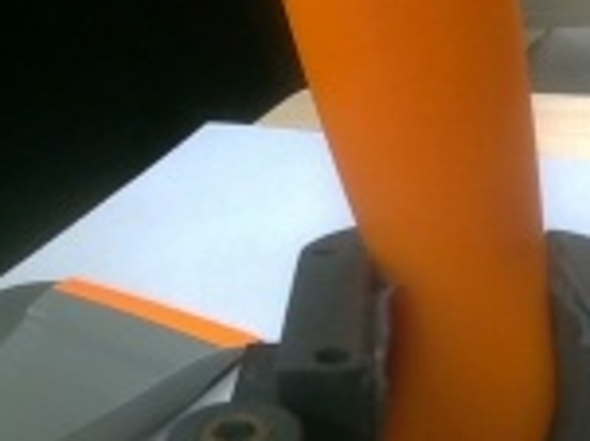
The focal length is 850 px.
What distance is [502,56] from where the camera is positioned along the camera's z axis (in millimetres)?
84

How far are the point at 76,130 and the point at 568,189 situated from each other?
0.88m

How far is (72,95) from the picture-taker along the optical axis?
1.17 m

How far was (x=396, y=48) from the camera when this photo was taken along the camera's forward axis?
81 millimetres

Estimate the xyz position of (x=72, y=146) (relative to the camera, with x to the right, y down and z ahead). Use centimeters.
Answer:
(-29.4, -9.8, 117.5)

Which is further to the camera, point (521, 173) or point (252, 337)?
point (252, 337)

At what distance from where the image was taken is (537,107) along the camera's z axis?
54.0 cm

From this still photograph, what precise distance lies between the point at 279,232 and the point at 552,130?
0.18m

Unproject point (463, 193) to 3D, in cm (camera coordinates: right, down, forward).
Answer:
(1.7, -0.3, 8.3)

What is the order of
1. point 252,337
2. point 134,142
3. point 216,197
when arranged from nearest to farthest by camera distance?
point 252,337
point 216,197
point 134,142

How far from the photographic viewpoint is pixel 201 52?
4.379 ft

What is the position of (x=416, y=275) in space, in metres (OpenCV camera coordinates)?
(0.013, 0.006, 0.087)

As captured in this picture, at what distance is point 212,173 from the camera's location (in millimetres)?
592

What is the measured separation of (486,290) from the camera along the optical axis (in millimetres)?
86

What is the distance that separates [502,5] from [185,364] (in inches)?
13.47

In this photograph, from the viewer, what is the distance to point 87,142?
1194 millimetres

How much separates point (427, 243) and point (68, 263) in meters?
0.50

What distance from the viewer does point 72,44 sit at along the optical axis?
1170 millimetres

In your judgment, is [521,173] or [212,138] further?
[212,138]

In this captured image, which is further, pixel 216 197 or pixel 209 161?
pixel 209 161

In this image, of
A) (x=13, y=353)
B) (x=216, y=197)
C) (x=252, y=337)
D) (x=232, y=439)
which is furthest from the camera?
(x=216, y=197)
